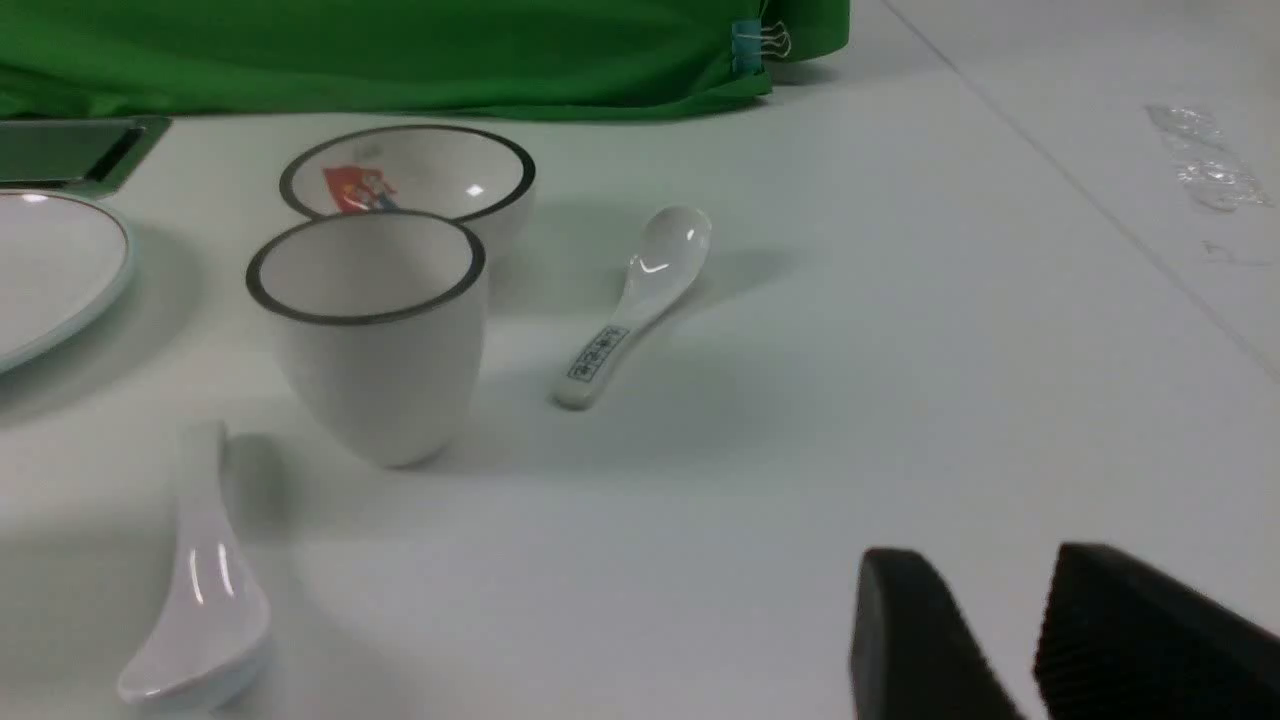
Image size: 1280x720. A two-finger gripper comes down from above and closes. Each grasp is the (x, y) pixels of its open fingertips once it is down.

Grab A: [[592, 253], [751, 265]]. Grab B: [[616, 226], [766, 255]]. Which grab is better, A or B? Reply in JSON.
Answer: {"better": "A", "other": "slips"}

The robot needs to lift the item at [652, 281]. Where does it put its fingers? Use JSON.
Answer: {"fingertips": [[604, 278], [719, 294]]}

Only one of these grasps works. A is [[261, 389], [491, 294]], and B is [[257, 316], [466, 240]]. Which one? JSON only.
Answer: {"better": "A", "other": "slips"}

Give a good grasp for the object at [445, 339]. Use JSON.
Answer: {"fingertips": [[244, 354], [506, 312]]}

